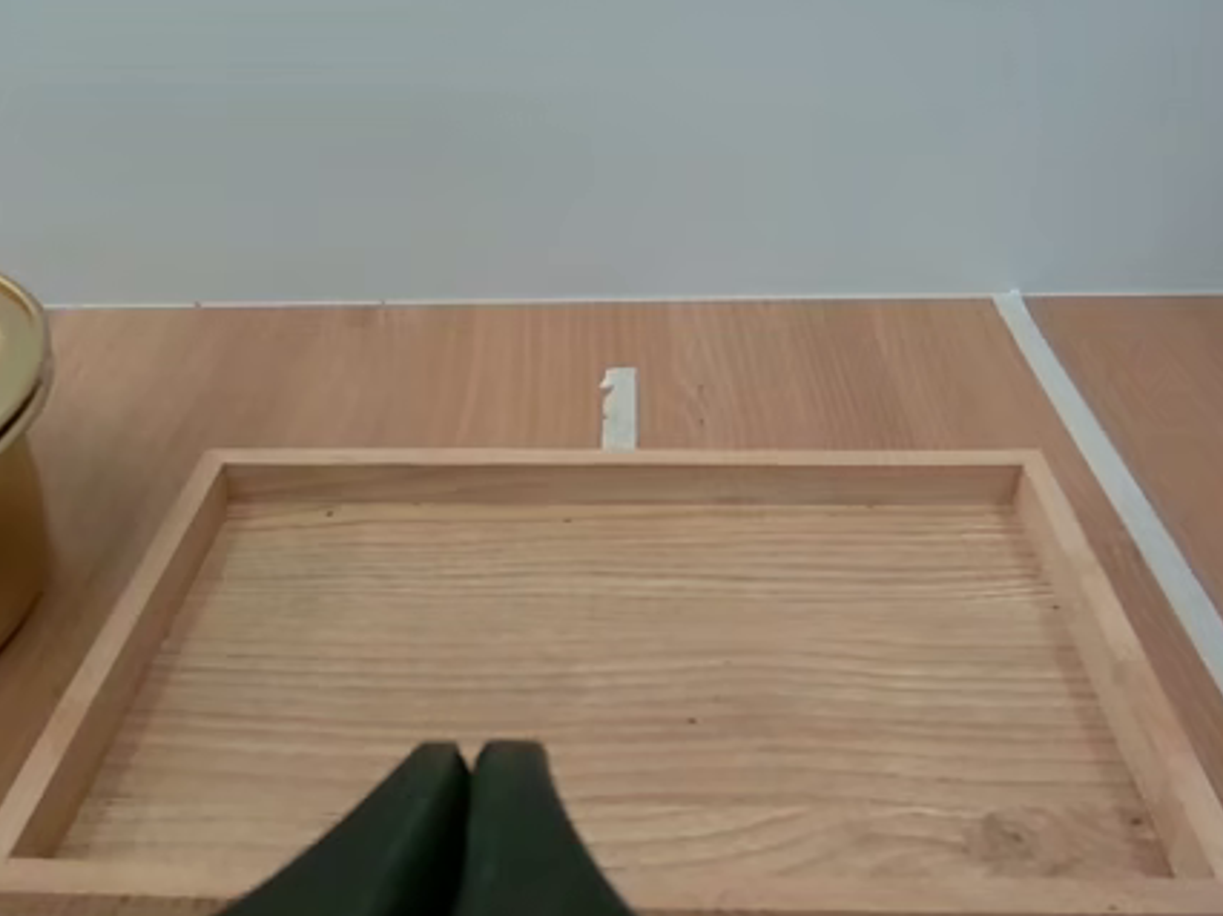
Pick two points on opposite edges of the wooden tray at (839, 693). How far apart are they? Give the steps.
Real span ~ 26.0 cm
Edges: (57, 707), (1174, 720)
Apparent span = sqrt((1174 - 57)**2 + (720 - 707)**2) = 1117 px
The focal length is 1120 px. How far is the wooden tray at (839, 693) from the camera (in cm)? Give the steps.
Depth = focal length * real span / apparent span = 1120 * 26.0 / 1117 = 26.1 cm
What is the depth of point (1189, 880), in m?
0.228
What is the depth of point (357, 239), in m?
0.469
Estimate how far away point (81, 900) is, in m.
0.223
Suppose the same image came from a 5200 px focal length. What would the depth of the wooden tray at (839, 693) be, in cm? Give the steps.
Depth = focal length * real span / apparent span = 5200 * 26.0 / 1117 = 121.0 cm
